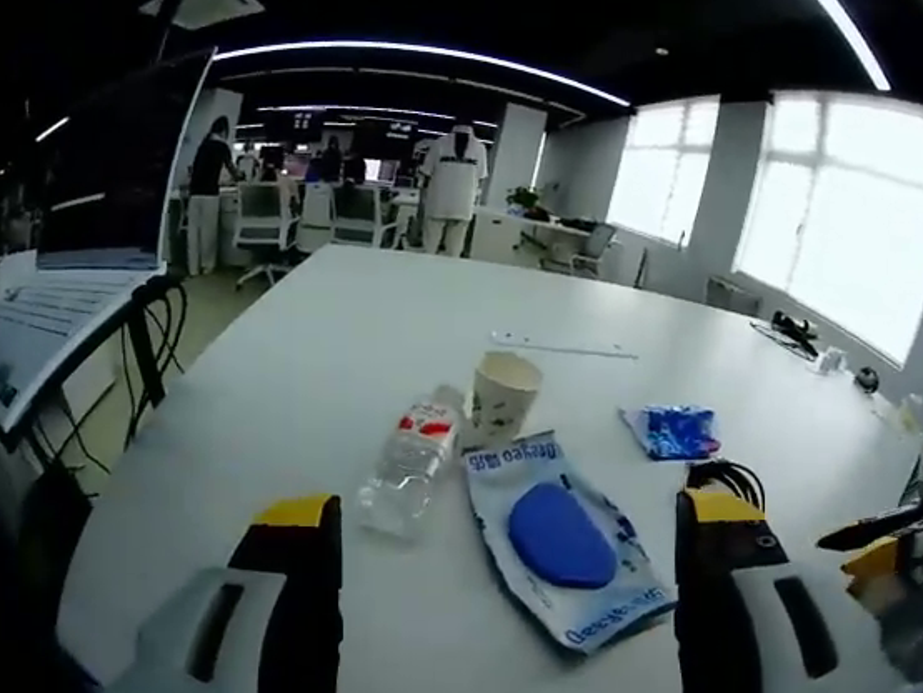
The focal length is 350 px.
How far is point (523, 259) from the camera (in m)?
4.093
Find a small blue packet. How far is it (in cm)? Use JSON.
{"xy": [670, 430], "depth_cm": 41.7}
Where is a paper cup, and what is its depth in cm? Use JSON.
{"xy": [507, 378], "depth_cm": 33.1}
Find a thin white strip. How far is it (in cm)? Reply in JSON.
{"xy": [570, 80], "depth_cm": 350.3}
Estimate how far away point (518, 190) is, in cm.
375.2
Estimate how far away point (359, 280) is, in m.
0.727
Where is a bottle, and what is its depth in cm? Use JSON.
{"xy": [419, 450], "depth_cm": 25.7}
